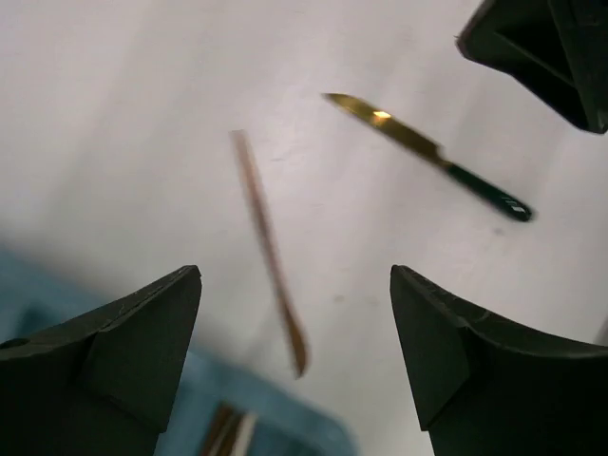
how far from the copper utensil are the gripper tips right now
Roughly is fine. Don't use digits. Sixteen centimetres
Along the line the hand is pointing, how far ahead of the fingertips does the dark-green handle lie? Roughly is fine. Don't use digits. Fourteen centimetres
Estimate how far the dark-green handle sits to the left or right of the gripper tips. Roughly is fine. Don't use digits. Fifteen centimetres to the right
